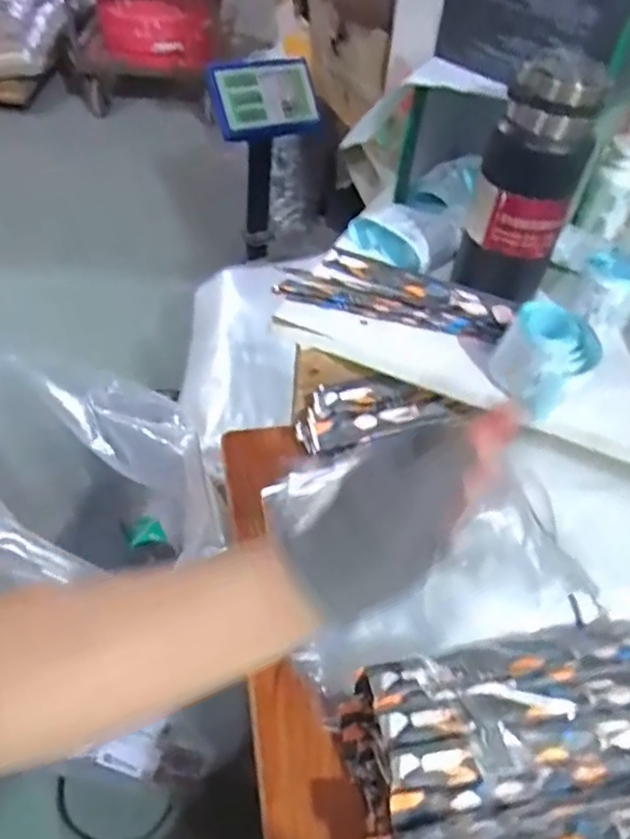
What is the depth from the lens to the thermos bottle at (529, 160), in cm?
54.6
